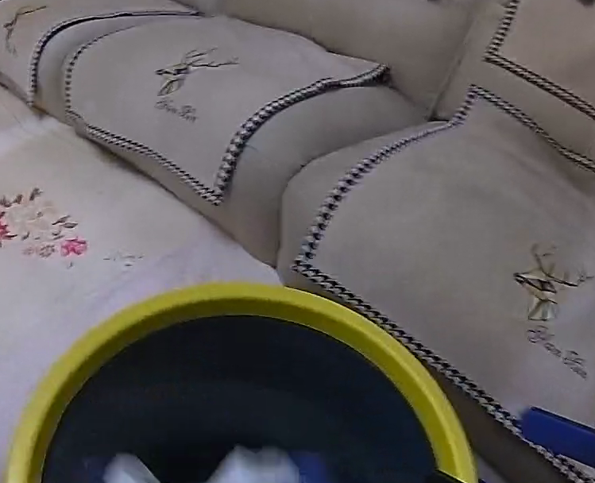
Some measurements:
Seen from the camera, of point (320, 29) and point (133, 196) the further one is point (320, 29).
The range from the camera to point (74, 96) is 1095 mm.
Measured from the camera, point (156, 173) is 1042 mm away.
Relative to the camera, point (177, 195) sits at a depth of 1041 mm.
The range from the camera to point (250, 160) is 853 mm.
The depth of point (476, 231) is 734 mm.
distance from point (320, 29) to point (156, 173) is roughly 617 mm
